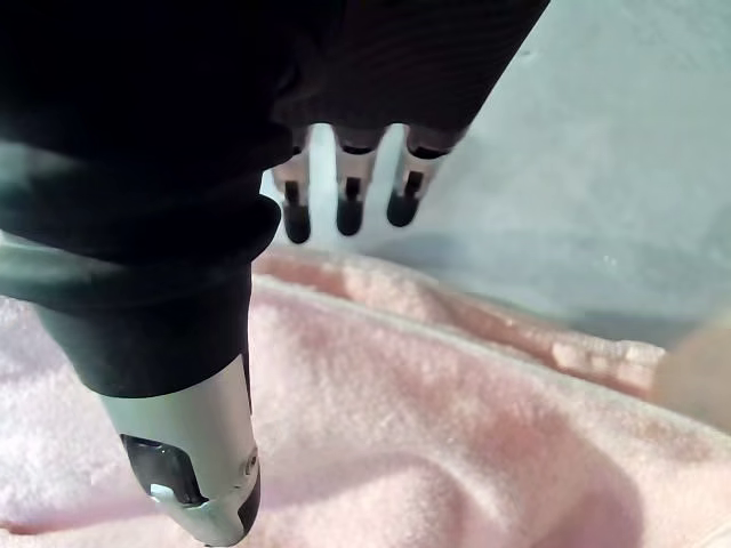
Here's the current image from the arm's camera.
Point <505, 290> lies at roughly 20 centimetres from the camera.
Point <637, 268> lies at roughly 20 centimetres from the camera.
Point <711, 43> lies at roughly 18 centimetres from the camera.
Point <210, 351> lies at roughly 7 centimetres from the camera.
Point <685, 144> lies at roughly 19 centimetres from the camera.
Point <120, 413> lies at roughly 7 centimetres from the camera.
